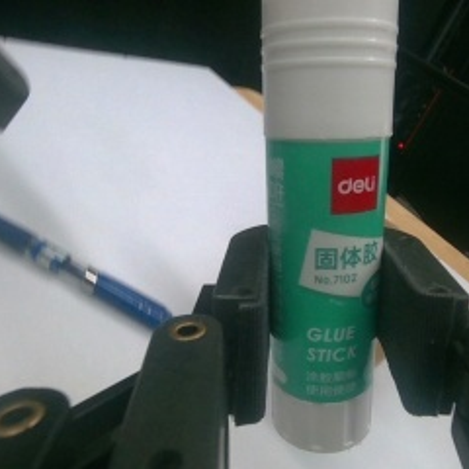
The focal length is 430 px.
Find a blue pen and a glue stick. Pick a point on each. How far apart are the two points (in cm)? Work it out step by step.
Blue pen: at (40, 249), depth ≈ 21.6 cm
Glue stick: at (327, 36), depth ≈ 7.1 cm
Gap in the image plane ≈ 13.6 cm
Depth gap = 21.6 - 7.1 = 14.5 cm
Straight-line distance = sqrt(gap in the image plane^2 + depth gap^2) = sqrt(13.6^2 + 14.5^2) = 19.9 cm
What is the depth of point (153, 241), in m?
0.270
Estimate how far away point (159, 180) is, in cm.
32.6
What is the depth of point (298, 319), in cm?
8.8
